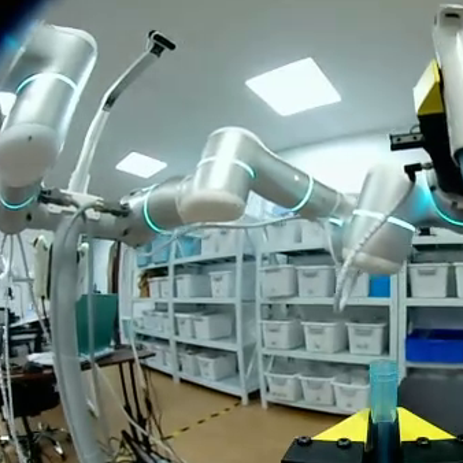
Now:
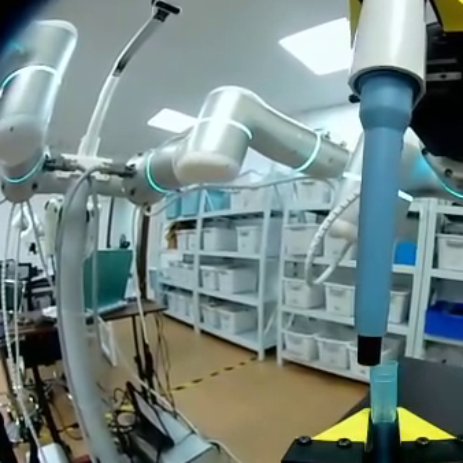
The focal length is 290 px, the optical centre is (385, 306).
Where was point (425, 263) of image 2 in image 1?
[399, 294]
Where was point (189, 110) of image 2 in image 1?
[161, 154]
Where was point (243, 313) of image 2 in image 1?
[221, 358]
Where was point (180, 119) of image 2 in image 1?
[148, 164]
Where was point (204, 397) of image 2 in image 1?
[195, 445]
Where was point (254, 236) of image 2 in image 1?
[227, 280]
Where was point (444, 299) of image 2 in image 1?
[420, 327]
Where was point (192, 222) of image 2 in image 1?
[163, 269]
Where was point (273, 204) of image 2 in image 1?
[244, 248]
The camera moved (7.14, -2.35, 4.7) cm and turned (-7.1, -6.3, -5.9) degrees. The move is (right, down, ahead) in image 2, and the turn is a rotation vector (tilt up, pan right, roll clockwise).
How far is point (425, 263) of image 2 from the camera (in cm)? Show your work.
Same point in image 1: (399, 294)
Lens distortion: small
Without the rotation = (399, 294) rotated by (7.1, 6.3, 5.9) degrees = (435, 261)
Disparity in x = 435 - 425 = 10 px
Pixels from centre = 435 - 385 = 50 px
Depth = (focal length * move right - pixels from centre * move ahead) / disparity = (290 * 7.14 - 50 * 4.7) / 10 = (2070.6 - 235) / 10 = 1835.6 / 10 = 183.6 cm
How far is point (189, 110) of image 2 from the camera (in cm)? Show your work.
Same point in image 1: (161, 154)
Lens distortion: too large to triangulate
Estimated depth: about 224.1 cm
